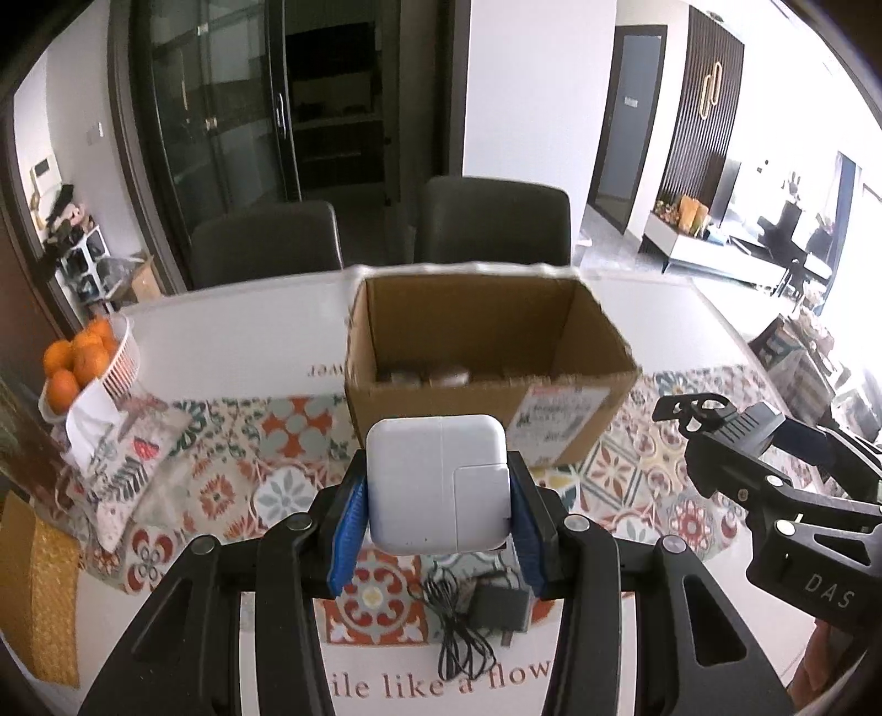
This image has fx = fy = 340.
Input: camera frame is x right, y forward, z up. where is the white charger, in centimetres?
Output: (0.1, 9.6, -3.6)
